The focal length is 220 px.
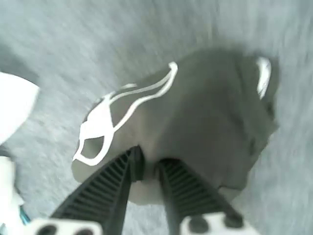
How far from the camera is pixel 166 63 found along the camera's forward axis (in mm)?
221

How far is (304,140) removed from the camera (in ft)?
0.75

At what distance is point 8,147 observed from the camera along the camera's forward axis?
0.833 feet

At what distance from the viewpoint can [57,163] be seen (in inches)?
10.01

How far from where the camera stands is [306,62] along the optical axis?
0.21m

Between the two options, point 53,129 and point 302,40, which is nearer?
point 302,40

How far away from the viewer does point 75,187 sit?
25.8 centimetres

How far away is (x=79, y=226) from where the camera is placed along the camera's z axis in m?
0.07

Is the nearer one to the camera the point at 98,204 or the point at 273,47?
the point at 98,204

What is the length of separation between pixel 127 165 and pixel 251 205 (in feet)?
0.65

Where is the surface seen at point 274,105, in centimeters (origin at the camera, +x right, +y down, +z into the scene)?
(12.0, -1.2, 22.3)

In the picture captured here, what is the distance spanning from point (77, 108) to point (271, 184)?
0.741 ft

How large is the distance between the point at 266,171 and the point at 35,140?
257 mm

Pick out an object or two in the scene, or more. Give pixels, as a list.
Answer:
- dark shirt (205, 122)

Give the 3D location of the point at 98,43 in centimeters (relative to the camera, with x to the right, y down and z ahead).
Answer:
(-5.7, -7.5, 22.2)

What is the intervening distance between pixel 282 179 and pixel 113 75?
212 mm

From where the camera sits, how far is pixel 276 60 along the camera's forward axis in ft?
0.70
